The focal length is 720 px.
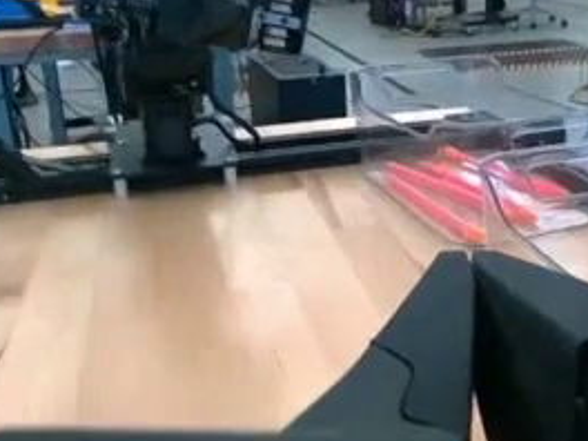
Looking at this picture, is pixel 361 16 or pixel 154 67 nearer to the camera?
pixel 154 67

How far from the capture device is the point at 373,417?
0.062 meters

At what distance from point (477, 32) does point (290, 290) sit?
4802 mm

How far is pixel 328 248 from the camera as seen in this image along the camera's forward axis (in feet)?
1.967

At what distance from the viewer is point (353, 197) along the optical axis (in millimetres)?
706

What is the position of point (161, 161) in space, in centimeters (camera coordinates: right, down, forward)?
(-13.3, -6.2, 76.4)

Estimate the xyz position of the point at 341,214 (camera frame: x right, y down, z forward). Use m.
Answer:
(0.046, -0.006, 0.665)

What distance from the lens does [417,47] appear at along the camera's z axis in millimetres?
4599

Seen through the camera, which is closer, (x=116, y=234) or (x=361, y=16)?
(x=116, y=234)

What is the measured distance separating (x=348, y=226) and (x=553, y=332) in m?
0.575

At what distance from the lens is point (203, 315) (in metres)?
0.514

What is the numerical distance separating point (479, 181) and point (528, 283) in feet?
2.093

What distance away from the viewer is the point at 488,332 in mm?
88

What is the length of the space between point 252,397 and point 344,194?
1.078 ft

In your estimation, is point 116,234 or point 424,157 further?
point 424,157

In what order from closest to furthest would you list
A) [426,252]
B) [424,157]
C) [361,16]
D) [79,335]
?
[79,335]
[426,252]
[424,157]
[361,16]

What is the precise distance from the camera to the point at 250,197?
0.724 meters

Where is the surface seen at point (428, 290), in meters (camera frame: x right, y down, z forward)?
(0.018, 0.009, 0.093)

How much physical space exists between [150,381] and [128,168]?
349mm

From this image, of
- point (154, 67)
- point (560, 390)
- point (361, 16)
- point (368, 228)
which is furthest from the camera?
point (361, 16)

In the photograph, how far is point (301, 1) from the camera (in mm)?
626

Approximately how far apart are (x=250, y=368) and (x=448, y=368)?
0.387 meters

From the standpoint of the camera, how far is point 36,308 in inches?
21.32
